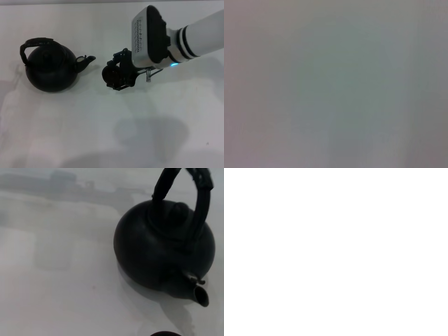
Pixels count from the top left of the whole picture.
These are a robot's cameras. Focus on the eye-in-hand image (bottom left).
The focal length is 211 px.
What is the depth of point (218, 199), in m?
0.47
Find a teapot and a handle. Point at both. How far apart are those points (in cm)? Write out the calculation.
Teapot: pixel (164, 243), depth ≈ 23.9 cm
Handle: pixel (201, 199), depth ≈ 20.6 cm
Difference across the image ≈ 4.9 cm
Depth difference = 23.9 - 20.6 = 3.3 cm
Total distance = sqrt(difference across the image^2 + depth difference^2) = sqrt(4.9^2 + 3.3^2) = 5.9 cm
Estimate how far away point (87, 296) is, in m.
0.27
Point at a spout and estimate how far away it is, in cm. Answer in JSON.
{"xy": [200, 294], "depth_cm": 19.5}
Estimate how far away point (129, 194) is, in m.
0.43
